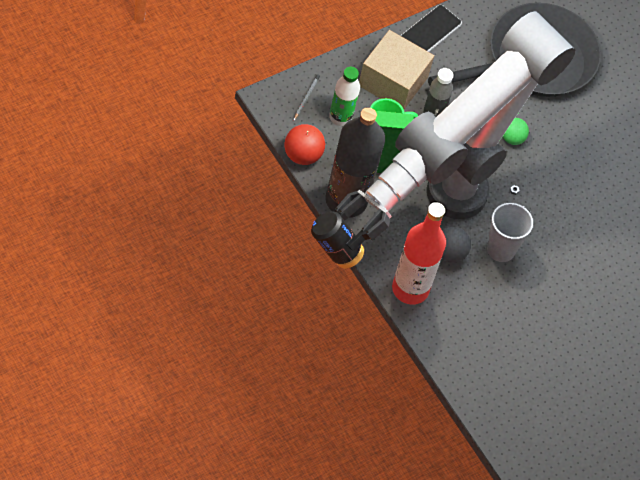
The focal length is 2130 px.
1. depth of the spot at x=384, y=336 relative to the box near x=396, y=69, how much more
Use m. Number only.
0.68
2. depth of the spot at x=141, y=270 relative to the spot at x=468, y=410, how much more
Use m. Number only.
0.98
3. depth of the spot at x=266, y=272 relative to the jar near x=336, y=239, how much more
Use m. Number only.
1.10
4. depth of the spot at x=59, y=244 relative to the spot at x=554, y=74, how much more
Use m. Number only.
1.04
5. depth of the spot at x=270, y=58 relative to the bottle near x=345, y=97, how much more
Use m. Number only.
1.13
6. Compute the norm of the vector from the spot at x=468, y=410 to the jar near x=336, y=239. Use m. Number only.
0.43
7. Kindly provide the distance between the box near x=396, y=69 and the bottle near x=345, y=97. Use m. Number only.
0.15
